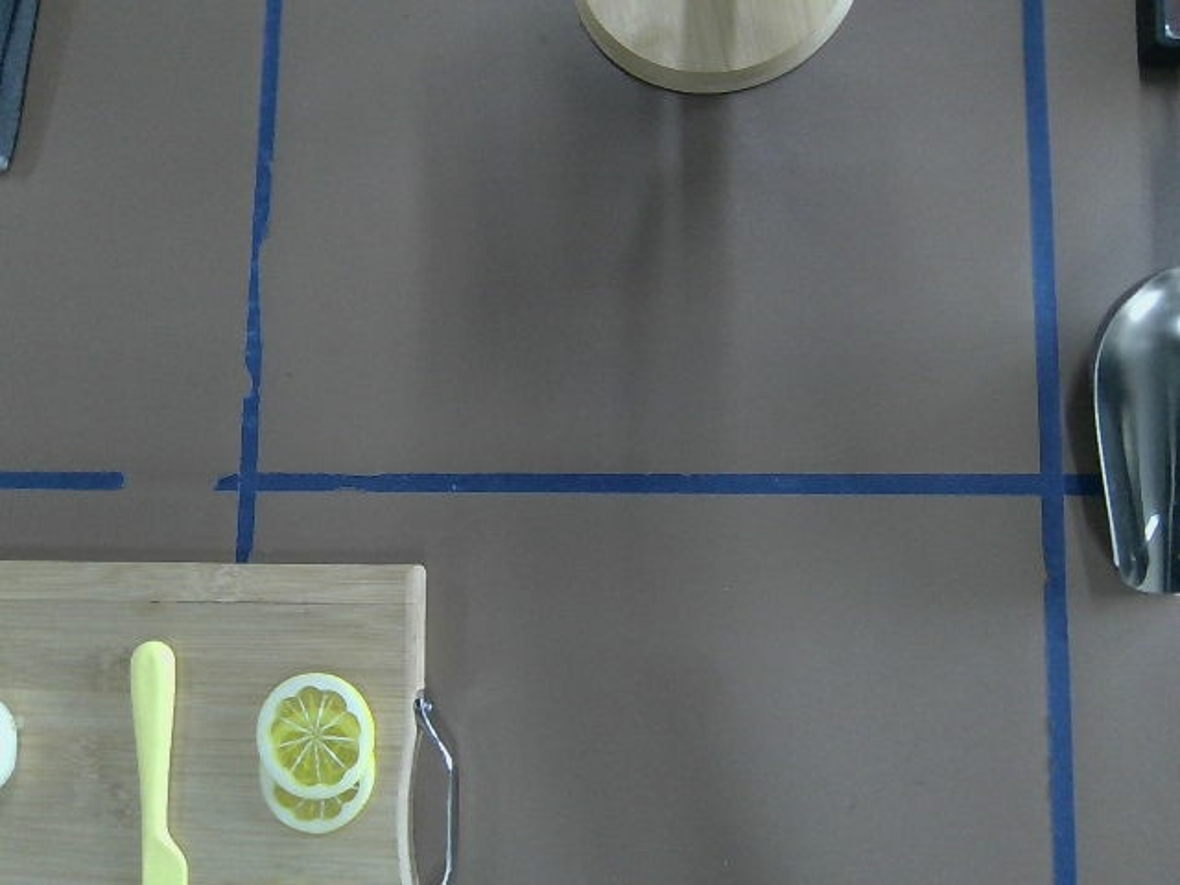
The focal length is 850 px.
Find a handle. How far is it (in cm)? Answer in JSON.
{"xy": [153, 662], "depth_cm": 42.3}
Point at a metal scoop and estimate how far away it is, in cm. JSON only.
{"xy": [1136, 364], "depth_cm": 37.0}
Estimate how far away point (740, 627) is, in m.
0.412
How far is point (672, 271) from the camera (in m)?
0.433
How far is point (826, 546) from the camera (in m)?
0.410
